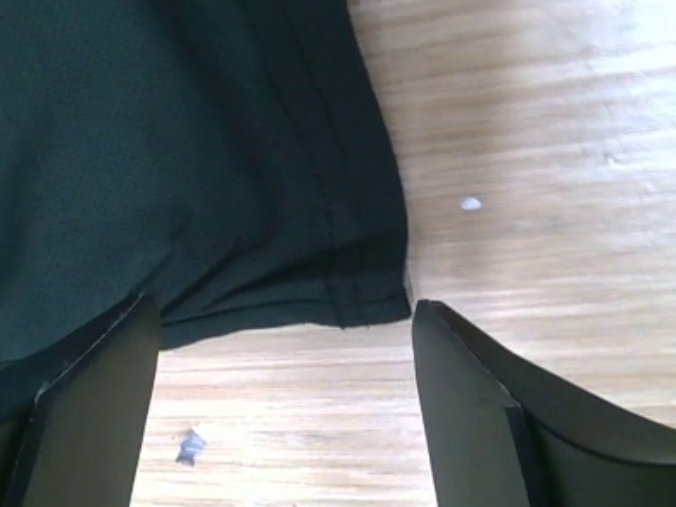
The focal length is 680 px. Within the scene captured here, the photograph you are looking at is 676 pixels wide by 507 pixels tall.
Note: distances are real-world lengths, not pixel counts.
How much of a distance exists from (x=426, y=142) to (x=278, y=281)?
5.1 cm

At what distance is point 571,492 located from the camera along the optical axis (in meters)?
0.069

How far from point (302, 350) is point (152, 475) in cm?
7.5

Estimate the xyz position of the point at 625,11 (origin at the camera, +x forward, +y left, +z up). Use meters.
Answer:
(0.132, -0.055, 0.047)

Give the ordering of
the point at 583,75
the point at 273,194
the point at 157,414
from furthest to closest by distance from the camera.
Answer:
the point at 157,414
the point at 273,194
the point at 583,75

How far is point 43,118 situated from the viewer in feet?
0.528

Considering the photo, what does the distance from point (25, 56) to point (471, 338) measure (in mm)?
120

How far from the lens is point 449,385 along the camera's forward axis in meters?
0.121

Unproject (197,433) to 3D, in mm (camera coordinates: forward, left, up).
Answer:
(204, 43, -55)

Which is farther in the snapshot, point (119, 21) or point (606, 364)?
point (606, 364)

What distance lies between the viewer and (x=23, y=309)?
190mm

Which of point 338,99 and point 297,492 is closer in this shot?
point 338,99

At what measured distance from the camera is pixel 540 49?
0.137 meters

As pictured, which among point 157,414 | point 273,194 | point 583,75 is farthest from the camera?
point 157,414

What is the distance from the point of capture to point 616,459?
0.210 ft

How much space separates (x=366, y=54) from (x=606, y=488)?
0.105 m

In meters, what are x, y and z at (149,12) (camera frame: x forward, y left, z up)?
(0.145, 0.042, 0.053)

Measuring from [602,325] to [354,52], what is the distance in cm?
8.7

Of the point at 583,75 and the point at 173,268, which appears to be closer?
the point at 583,75

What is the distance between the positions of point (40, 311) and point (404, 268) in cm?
10.5

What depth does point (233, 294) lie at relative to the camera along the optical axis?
17.5 cm

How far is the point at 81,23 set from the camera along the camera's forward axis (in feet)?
0.486

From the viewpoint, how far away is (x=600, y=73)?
5.42 inches
